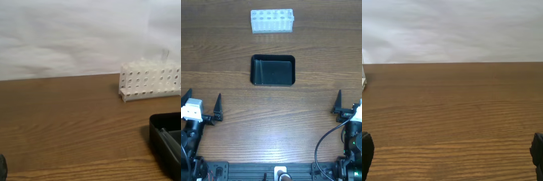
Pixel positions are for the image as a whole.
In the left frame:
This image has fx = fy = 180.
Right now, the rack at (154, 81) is 415 mm from the gripper tips.
